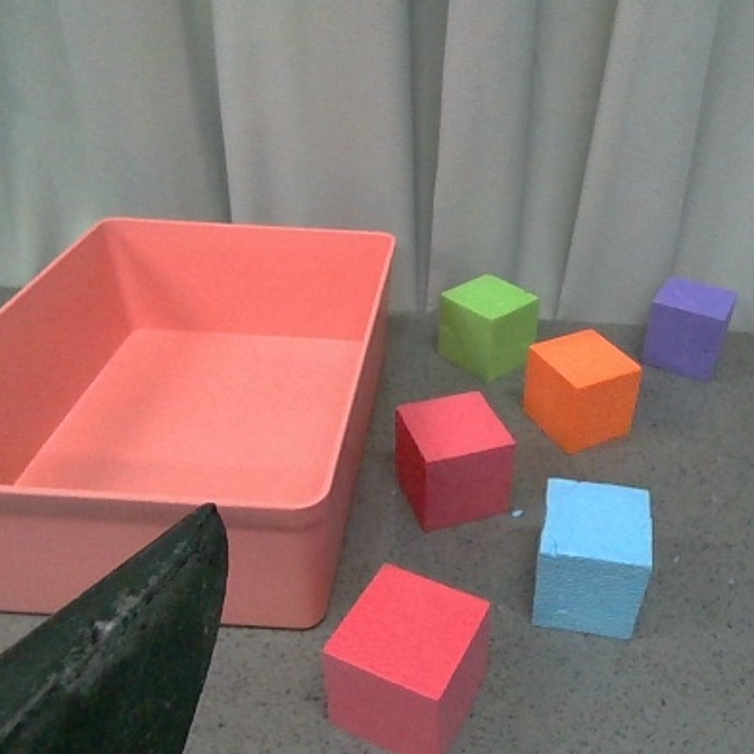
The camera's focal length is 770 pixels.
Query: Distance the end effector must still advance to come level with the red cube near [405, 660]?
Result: 6.4 in from the fingertips.
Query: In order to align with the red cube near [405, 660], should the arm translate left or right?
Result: Going by the photo, left.
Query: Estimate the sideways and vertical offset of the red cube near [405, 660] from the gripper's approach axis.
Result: Shift 1.5 in to the left and 8.2 in down.
